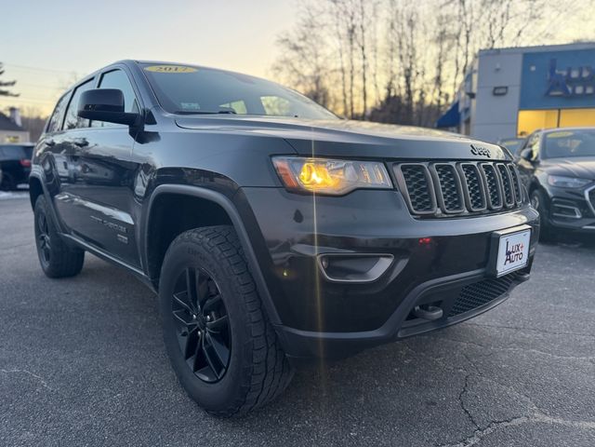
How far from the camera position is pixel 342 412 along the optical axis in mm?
2043

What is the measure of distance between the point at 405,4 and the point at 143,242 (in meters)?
30.9

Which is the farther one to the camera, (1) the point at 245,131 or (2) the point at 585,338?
(2) the point at 585,338

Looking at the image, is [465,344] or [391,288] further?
[465,344]

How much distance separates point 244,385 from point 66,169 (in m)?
2.50

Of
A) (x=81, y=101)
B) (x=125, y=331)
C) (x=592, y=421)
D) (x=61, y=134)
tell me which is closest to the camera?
(x=592, y=421)

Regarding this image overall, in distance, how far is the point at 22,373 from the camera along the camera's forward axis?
241 cm

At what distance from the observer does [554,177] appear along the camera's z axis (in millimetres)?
5375

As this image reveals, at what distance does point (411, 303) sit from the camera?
1.67m

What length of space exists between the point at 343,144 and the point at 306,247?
0.42 meters

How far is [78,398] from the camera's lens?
2.17 meters

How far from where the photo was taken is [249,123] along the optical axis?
6.91ft

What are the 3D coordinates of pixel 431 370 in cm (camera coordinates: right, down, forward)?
(73, 79, 244)

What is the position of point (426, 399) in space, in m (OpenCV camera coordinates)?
(0.61, 0.84, 2.14)

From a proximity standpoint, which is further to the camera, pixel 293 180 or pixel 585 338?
pixel 585 338

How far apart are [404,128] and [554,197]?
3785 mm

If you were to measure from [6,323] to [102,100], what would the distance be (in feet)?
6.04

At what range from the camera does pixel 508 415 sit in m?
2.01

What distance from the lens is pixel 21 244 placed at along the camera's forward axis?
602cm

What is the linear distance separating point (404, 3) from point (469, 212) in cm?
3087

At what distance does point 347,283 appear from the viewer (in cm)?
159

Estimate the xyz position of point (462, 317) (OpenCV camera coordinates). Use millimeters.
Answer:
(720, 408, 1964)

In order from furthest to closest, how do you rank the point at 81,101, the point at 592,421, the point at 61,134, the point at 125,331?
the point at 61,134, the point at 125,331, the point at 81,101, the point at 592,421
